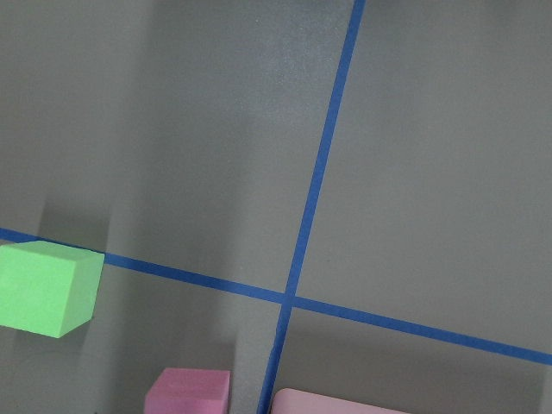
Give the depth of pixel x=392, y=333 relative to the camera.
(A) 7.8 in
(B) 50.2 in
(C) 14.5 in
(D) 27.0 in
C
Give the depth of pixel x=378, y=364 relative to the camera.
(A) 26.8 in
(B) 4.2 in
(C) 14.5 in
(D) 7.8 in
C
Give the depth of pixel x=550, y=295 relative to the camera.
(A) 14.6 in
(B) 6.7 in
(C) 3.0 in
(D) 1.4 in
A
